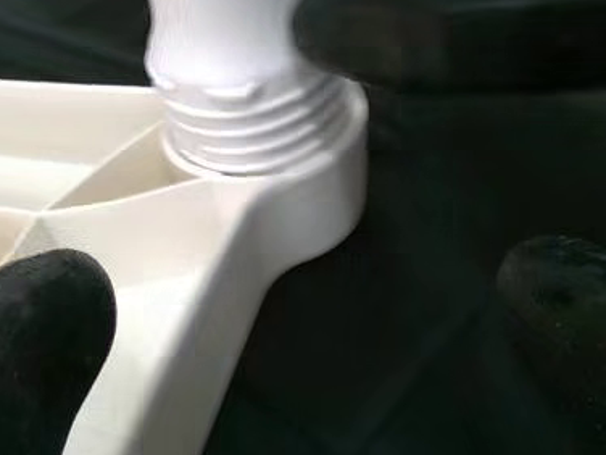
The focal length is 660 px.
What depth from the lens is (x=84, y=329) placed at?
0.084 meters

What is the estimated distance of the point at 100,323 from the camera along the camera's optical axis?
0.295ft

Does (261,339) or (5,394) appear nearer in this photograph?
(5,394)

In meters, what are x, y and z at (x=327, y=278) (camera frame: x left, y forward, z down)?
(-0.007, 0.204, 0.016)

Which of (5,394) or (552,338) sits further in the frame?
(552,338)

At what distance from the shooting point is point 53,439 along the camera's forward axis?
2.94 inches

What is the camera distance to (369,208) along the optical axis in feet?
0.724

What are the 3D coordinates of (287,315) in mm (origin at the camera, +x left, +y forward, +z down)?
(5, 196, 26)

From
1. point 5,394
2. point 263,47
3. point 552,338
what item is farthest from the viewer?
point 263,47

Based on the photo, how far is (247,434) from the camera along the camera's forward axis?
0.563ft

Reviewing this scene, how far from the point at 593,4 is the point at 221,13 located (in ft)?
0.270

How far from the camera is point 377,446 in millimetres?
167

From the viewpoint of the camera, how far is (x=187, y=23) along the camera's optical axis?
152 millimetres

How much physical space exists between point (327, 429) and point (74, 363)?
103 millimetres

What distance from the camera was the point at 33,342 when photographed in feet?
0.232

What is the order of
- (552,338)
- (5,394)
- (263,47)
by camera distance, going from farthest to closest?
1. (263,47)
2. (552,338)
3. (5,394)

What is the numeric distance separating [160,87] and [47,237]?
48mm

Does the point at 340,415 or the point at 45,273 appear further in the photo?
the point at 340,415

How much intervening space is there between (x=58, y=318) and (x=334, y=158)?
0.113 m

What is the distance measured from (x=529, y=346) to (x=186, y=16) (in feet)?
0.343

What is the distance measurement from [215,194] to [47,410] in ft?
0.347

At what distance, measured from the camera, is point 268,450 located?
169mm

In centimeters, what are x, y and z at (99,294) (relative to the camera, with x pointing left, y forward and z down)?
(2.9, 9.1, 0.9)
